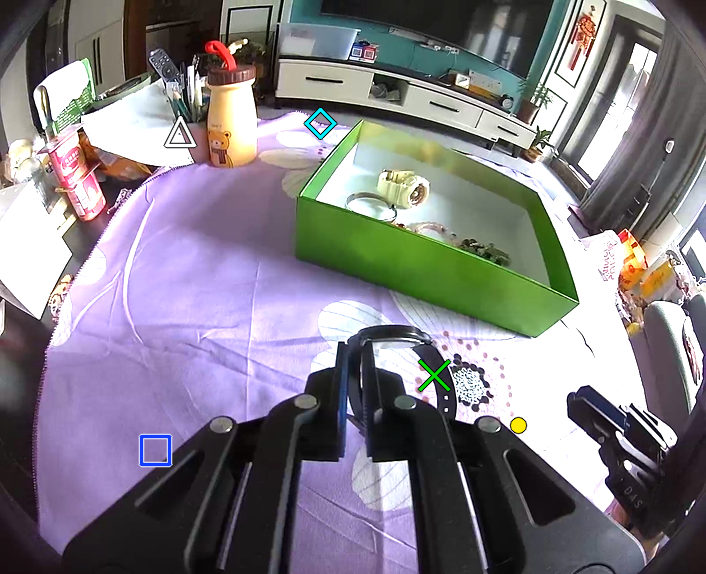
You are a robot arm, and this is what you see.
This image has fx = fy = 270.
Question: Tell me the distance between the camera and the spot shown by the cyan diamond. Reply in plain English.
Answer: In camera coordinates, the spot shown by the cyan diamond has a depth of 17.8 inches.

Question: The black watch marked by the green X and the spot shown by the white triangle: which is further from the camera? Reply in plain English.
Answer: When the black watch marked by the green X and the spot shown by the white triangle are compared by camera distance, the farther is the spot shown by the white triangle.

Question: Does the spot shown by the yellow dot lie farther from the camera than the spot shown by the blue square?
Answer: yes

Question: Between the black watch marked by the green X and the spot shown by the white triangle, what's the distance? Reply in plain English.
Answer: The straight-line distance between the black watch marked by the green X and the spot shown by the white triangle is 15.9 inches.

